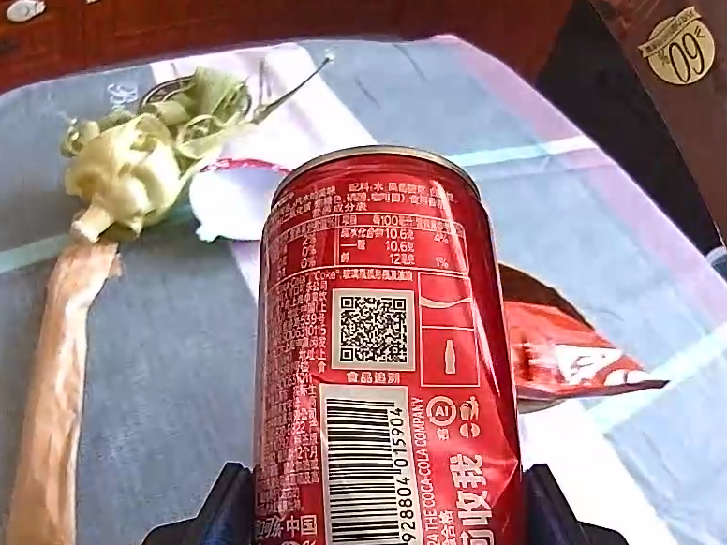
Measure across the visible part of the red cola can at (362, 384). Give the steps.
Physical size ≈ 5.1 cm
Edges: (256, 384), (513, 384)
Size in the image = 513 - 256 = 257 px
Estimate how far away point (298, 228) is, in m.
0.120
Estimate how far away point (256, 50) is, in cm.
43.4
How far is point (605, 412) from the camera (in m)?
0.297
